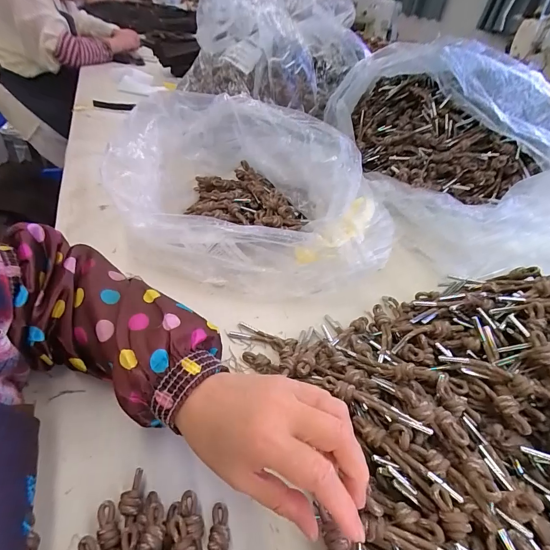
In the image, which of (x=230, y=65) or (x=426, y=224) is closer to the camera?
(x=426, y=224)

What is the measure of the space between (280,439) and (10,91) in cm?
177.8

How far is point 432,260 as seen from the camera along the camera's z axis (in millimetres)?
525

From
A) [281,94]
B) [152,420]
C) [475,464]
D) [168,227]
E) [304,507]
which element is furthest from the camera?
[281,94]

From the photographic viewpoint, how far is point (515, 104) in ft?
1.447

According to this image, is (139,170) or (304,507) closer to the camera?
(304,507)

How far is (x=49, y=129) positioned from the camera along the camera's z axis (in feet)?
4.554

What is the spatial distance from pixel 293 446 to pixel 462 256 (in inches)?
16.37

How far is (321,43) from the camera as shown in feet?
2.194

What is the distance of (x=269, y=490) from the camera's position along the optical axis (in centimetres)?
20.3

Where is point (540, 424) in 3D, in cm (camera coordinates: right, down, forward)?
(23.2, 13.2, 30.2)

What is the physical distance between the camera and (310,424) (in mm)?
194

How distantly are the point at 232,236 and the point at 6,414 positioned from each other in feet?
0.914

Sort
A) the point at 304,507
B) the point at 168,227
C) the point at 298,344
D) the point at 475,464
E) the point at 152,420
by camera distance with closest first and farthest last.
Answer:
the point at 304,507, the point at 475,464, the point at 152,420, the point at 298,344, the point at 168,227

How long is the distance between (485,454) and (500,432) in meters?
0.024

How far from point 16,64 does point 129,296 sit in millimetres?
1508

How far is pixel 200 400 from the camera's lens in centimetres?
22.6

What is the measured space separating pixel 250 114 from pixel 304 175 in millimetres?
119

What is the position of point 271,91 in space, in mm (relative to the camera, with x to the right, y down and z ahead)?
(-9, -351, 644)

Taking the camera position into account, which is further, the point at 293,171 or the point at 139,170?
the point at 293,171

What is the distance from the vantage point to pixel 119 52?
4.599ft

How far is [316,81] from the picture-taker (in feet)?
2.116

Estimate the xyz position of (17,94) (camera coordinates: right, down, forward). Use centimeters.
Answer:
(-104.8, -73.2, 131.3)
